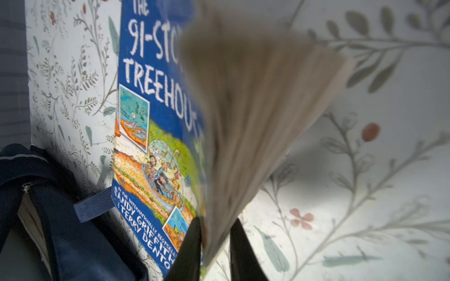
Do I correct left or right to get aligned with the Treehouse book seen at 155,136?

left

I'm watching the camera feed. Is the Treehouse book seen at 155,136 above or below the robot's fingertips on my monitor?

above

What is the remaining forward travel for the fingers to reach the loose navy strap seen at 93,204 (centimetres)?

8.7 centimetres

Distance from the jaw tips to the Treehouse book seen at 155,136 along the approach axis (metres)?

0.037 metres

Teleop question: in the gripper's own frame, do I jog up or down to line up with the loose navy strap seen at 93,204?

down

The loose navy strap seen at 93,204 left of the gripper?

yes

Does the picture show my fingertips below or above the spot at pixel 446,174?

below

